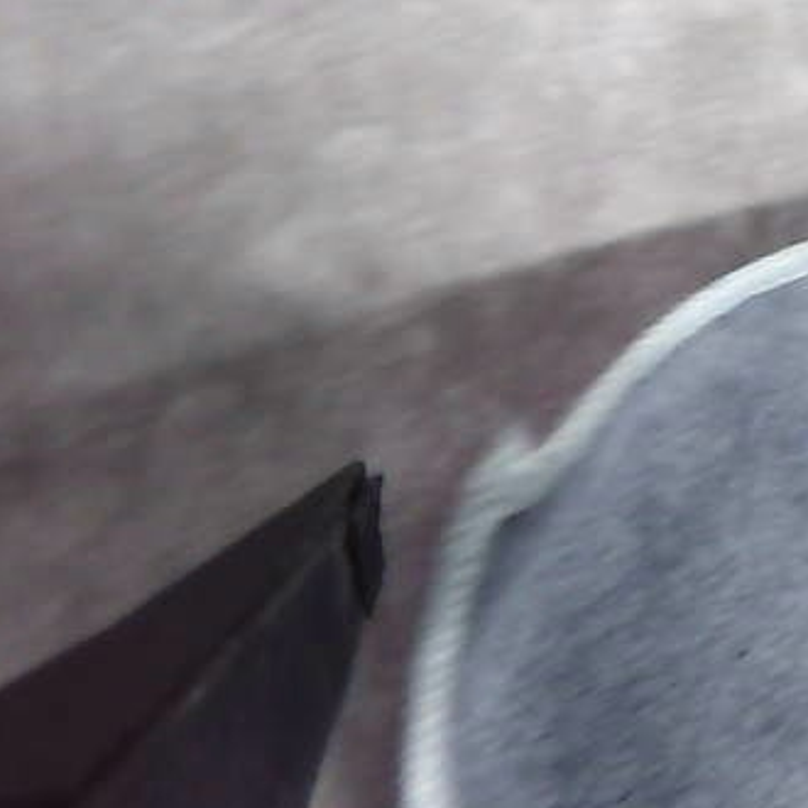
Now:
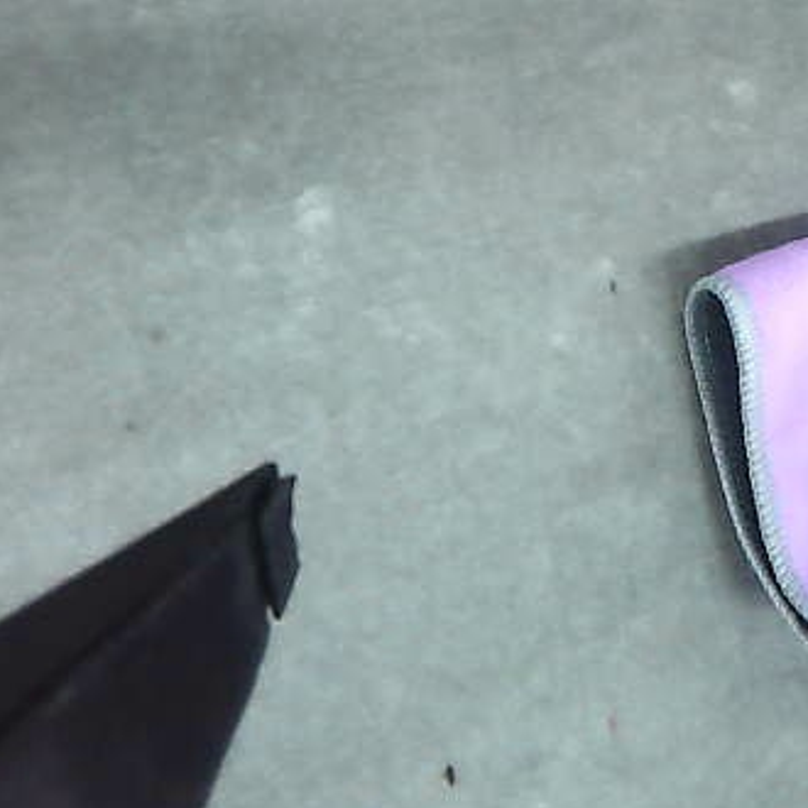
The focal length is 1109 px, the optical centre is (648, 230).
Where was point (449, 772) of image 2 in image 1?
out of view
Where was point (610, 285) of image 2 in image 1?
out of view
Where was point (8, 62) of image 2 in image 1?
out of view
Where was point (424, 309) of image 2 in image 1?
out of view
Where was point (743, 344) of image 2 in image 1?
out of view
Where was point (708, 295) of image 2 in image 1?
out of view
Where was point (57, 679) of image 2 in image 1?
on the gripper
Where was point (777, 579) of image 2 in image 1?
out of view
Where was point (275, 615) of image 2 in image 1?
on the gripper
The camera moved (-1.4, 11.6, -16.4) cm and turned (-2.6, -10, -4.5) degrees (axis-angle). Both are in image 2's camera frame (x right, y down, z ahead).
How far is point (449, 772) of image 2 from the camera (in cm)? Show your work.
Match in image 1: out of view, so can't triangulate
Estimated depth ≈ 27.0 cm
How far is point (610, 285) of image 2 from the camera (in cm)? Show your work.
Match in image 1: out of view, so can't triangulate
Estimated depth ≈ 29.9 cm
